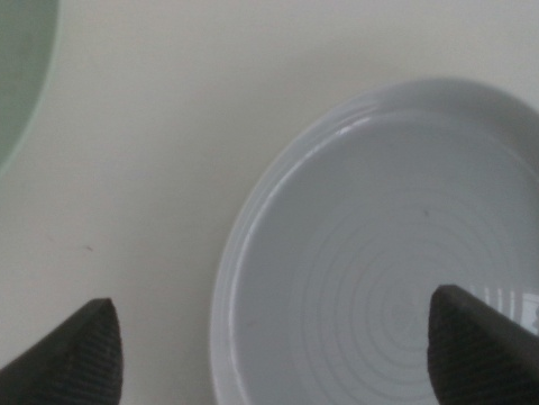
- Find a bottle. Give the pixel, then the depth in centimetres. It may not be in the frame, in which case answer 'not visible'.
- not visible
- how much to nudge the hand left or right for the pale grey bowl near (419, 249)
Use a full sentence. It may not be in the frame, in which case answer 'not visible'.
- The side offset from the fingertips to the pale grey bowl near (419, 249) works out to 6.3 centimetres to the right.
